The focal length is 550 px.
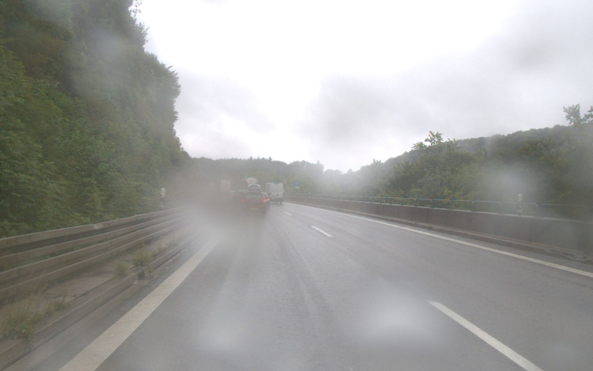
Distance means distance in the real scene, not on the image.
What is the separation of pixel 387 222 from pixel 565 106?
14.4 meters

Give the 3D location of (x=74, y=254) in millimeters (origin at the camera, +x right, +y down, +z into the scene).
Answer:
(-3908, 1167, 9684)

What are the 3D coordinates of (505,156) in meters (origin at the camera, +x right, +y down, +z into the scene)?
(14.31, -1.88, 38.18)

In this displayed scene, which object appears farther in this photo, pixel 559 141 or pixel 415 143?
pixel 415 143

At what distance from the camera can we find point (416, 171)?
171 ft

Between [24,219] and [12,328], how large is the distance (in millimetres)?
3989

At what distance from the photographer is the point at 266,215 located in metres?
35.0

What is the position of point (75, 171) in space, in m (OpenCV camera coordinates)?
(-5.12, -0.31, 12.79)

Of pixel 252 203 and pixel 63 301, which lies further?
pixel 252 203

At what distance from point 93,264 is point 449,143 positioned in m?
44.9

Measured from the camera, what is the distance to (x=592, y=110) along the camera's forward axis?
32.1 m

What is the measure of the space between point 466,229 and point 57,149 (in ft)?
50.7

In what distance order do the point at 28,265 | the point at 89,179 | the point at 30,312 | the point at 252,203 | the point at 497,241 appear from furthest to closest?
the point at 252,203
the point at 497,241
the point at 89,179
the point at 28,265
the point at 30,312

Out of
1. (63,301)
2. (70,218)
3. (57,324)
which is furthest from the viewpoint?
(70,218)

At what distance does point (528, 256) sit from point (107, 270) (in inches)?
399

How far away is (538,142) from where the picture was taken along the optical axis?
3650cm

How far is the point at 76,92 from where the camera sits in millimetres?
23529

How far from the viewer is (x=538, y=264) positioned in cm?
1246

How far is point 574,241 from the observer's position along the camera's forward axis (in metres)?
14.5

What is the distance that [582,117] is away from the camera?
33.6m

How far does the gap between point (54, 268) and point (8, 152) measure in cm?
248

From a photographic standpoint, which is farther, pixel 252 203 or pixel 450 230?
pixel 252 203

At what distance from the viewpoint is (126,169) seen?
1857 centimetres
